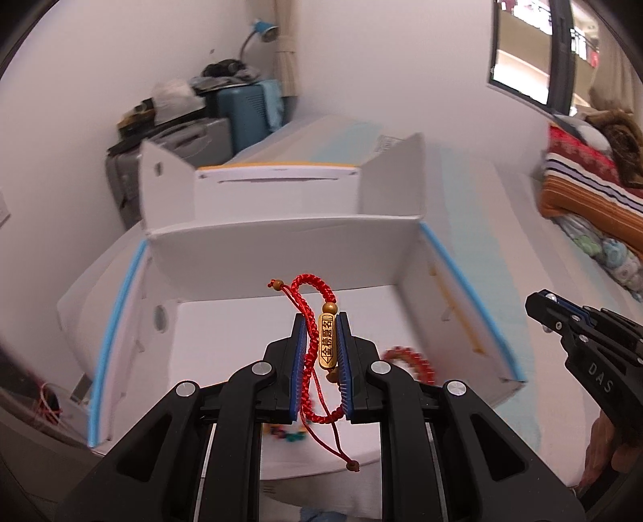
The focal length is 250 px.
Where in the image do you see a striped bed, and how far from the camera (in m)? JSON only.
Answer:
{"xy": [502, 224], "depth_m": 0.576}

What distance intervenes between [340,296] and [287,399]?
0.28m

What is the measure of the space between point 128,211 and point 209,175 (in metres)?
0.46

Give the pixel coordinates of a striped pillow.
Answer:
(582, 185)

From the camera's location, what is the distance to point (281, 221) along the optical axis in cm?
26.3

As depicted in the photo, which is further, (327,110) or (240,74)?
(327,110)

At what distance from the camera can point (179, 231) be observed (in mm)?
240

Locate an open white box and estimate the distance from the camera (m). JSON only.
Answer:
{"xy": [281, 249], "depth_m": 0.286}

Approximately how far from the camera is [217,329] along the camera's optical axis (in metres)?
0.29

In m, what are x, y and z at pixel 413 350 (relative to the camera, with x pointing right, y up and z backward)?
(0.119, -0.110, -0.283)

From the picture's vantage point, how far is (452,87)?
2.754 feet

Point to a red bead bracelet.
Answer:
(414,361)

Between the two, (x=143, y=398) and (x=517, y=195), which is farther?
(x=517, y=195)

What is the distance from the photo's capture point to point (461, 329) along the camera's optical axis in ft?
0.73

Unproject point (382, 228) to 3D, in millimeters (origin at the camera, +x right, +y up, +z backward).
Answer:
(76, 43, -292)

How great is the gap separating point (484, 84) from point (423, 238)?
118.0 centimetres

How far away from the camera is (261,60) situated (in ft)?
3.10

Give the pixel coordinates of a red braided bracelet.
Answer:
(311, 321)

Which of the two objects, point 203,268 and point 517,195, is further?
point 517,195

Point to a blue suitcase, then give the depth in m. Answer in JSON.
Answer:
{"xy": [245, 108], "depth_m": 0.829}

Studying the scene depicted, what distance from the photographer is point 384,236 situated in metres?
0.30

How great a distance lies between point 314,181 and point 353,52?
97.9 centimetres

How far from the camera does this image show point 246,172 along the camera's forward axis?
45.4 cm
